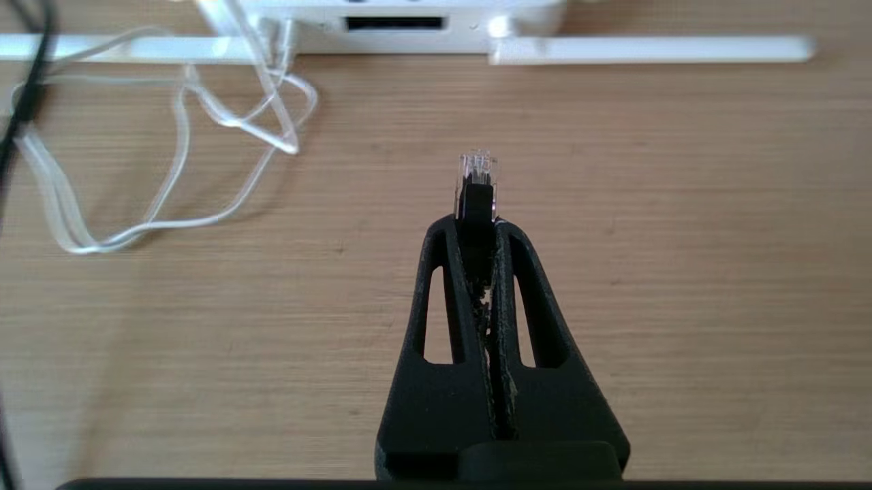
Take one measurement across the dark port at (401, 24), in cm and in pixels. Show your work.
Real span ≈ 5.5 cm
Edges: (345, 24), (445, 24)
Span in the image = 445 - 345 = 100 px
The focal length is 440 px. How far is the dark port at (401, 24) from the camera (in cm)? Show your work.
Distance = focal length · real span / span in the image = 440 · 5.5 / 100 = 24.2 cm
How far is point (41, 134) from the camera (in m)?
0.259
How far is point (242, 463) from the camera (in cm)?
19.2
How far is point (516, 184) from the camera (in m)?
0.235
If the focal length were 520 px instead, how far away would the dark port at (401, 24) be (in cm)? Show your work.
Distance = focal length · real span / span in the image = 520 · 5.5 / 100 = 28.6 cm
